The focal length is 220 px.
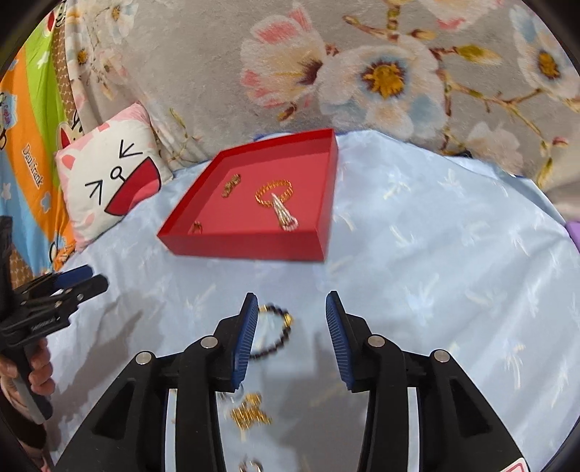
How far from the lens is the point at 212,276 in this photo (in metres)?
0.273

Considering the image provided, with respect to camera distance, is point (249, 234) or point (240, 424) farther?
point (249, 234)

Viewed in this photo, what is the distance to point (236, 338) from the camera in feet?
0.263

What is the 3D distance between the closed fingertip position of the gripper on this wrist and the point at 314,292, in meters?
0.099

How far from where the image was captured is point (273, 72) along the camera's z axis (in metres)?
0.306

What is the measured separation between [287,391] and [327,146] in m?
0.376

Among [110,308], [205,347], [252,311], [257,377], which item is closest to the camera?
[205,347]

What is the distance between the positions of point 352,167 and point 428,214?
140mm

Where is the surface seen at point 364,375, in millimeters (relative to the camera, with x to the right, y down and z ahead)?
(24, 42, 61)

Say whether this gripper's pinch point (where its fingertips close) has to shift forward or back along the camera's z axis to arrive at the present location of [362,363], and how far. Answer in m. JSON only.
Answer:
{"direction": "back", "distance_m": 0.063}

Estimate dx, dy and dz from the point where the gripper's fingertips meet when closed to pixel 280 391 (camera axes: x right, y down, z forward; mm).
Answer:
(-10, 86, 28)

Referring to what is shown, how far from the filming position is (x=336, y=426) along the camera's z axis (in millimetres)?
126

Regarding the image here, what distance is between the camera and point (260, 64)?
295mm

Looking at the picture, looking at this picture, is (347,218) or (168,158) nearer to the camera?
(347,218)

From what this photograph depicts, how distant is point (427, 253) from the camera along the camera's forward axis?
0.698ft

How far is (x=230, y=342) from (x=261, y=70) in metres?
0.416

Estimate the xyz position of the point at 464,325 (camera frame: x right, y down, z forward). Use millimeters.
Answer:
(159, 75, 150)

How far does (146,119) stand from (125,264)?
486 millimetres

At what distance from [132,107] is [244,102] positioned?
436 mm

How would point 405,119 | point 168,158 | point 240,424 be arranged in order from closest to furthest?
point 240,424 → point 405,119 → point 168,158

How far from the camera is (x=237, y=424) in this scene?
13.8 cm

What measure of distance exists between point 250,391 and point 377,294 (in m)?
0.149

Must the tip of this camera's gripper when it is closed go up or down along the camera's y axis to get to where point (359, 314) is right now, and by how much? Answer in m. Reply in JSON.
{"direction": "down", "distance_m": 0.028}

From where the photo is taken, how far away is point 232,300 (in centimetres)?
23.9

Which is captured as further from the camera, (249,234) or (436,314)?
(249,234)

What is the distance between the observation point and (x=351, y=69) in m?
0.264

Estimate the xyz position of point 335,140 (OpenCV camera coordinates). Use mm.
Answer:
(76, -178, 350)
